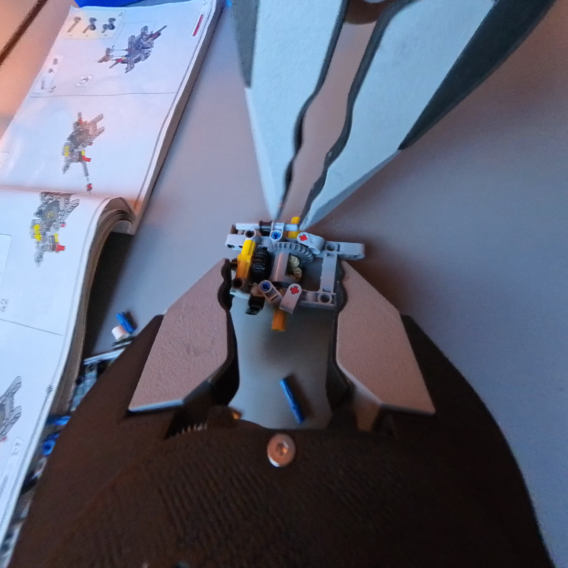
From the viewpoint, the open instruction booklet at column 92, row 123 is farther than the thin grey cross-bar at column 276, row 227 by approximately 8.2 cm.
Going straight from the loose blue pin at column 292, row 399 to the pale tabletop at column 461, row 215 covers 15.2 cm.
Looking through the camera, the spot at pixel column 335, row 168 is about 10.5 cm away.
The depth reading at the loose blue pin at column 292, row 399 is 13.2 cm.
